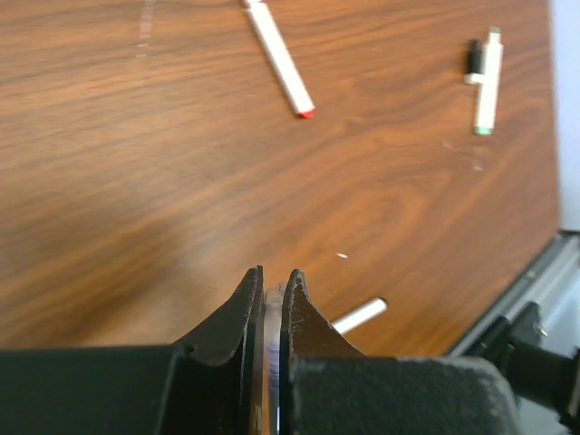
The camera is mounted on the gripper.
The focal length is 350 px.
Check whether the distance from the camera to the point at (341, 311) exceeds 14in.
No

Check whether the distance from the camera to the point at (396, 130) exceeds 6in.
Yes

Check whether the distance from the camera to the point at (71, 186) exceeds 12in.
No

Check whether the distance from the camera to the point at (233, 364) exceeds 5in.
No

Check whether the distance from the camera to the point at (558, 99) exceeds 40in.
No

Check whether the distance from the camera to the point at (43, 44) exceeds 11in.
No

